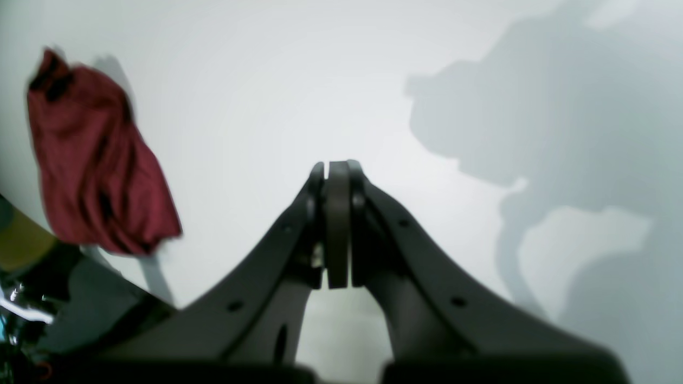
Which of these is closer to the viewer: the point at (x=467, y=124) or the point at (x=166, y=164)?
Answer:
the point at (x=467, y=124)
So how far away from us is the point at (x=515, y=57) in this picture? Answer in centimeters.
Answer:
14.1 cm
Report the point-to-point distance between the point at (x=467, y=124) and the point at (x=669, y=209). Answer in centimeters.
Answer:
9.5 cm
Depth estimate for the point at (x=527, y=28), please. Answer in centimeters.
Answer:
13.6 cm
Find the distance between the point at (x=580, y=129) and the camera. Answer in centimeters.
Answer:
13.7 cm
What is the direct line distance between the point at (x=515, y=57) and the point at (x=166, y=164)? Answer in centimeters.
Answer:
30.5 cm
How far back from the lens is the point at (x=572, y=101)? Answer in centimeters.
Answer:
13.6 cm
